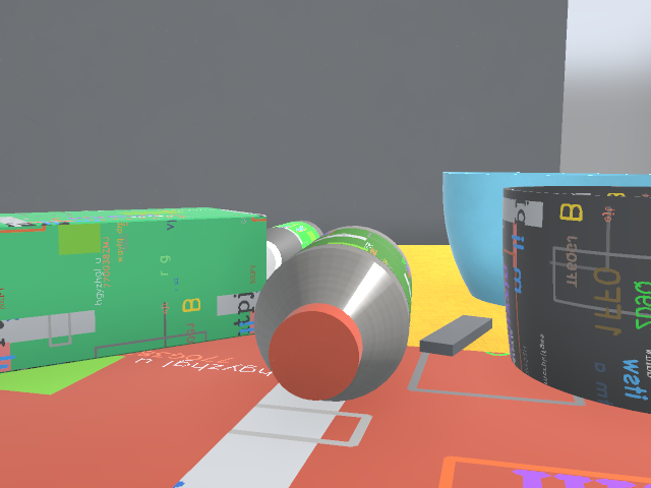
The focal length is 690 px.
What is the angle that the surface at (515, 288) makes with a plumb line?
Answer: 5°
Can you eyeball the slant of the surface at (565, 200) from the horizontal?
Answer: 89°
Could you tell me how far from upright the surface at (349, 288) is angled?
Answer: 50°
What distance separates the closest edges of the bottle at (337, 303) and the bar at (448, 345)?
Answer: 1.2 centimeters
